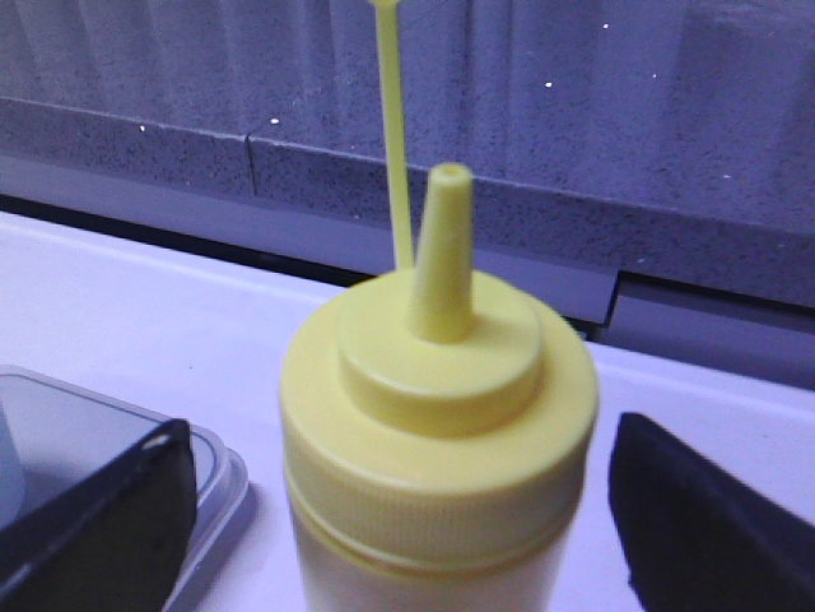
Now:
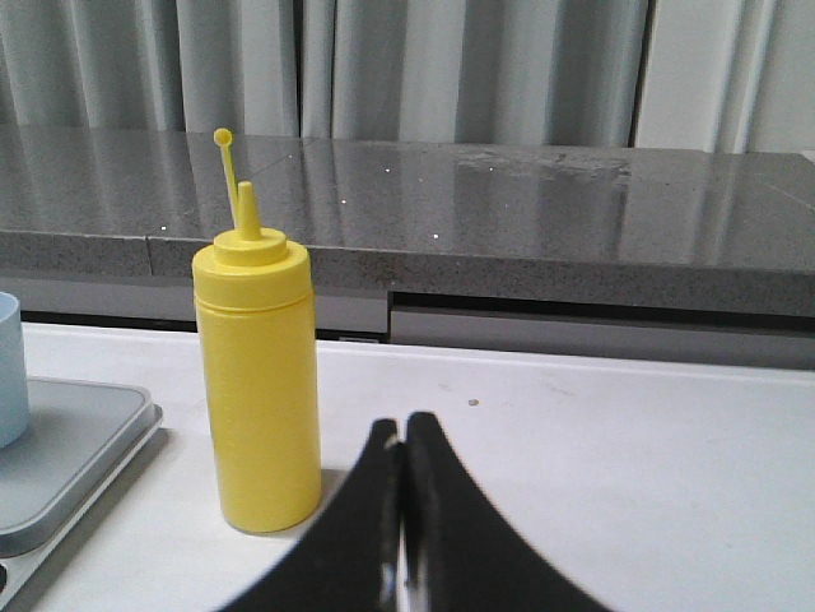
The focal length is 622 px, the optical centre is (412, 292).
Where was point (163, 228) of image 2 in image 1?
[274, 122]
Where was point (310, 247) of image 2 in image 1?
[502, 184]
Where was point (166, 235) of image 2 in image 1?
[276, 135]
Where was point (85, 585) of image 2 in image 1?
out of view
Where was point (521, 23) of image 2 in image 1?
out of view
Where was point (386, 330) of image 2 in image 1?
[603, 321]
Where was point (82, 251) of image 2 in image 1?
[157, 149]
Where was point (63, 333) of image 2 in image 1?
[140, 257]
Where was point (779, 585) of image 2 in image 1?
out of view
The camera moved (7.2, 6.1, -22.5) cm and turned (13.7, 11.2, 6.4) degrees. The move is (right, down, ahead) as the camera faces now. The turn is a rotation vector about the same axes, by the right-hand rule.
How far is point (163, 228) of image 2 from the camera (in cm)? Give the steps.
In image 1: (274, 122)
Lens distortion: small
Corrected for the turn = (274, 122) rotated by (-13.7, -11.2, -6.4) degrees = (135, 293)
Disparity in y = 293 - 228 = 65 px
Pixels from centre = 293 - 292 = 1 px
Depth = (focal length * move down - pixels from centre * move ahead) / disparity = (622 * 6.1 - 1 * (-22.5)) / 65 = (3794.2 - (-22.5)) / 65 = 3816.7 / 65 = 58.7 cm
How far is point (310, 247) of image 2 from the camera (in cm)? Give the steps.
In image 1: (502, 184)
Lens distortion: small
Corrected for the turn = (502, 184) rotated by (-13.7, -11.2, -6.4) degrees = (375, 332)
Disparity in y = 332 - 247 = 85 px
Pixels from centre = 332 - 292 = 40 px
Depth = (focal length * move down - pixels from centre * move ahead) / disparity = (622 * 6.1 - 40 * (-22.5)) / 85 = (3794.2 - (-900)) / 85 = 4694.2 / 85 = 55.2 cm
